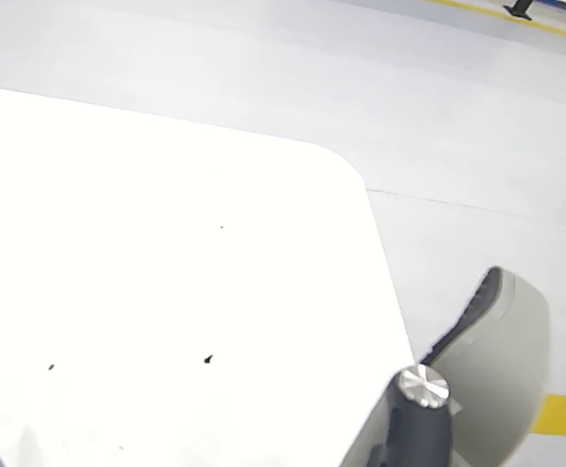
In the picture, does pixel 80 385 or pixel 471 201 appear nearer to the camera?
pixel 80 385

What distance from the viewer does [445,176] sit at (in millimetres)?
1696

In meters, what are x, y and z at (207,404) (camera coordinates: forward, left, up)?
(0.252, 0.046, -0.099)

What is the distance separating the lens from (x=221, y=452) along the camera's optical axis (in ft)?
0.776

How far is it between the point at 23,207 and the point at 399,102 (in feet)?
6.028

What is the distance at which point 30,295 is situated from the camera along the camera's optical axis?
0.846 ft

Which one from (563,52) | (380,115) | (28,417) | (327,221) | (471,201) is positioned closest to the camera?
(28,417)

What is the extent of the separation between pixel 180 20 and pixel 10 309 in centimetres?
193.2

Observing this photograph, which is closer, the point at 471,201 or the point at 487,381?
the point at 487,381

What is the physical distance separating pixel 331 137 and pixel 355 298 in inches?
53.93

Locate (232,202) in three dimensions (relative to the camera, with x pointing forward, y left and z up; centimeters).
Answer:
(37.0, 4.6, 2.3)

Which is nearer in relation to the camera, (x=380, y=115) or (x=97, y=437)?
(x=97, y=437)

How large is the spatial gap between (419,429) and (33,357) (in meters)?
0.229

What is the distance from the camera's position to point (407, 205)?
153.2 cm

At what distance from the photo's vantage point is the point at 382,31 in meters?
2.363

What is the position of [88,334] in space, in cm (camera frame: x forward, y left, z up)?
(25.4, 12.0, -6.3)

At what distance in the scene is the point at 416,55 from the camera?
7.533 ft

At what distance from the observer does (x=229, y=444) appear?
0.790 feet

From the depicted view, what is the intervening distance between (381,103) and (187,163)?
164.7 cm

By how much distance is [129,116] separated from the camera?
398mm

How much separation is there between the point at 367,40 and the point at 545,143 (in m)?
0.882

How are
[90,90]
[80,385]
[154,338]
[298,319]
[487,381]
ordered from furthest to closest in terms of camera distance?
[90,90] → [298,319] → [154,338] → [80,385] → [487,381]

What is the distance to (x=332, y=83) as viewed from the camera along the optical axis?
1.904 m
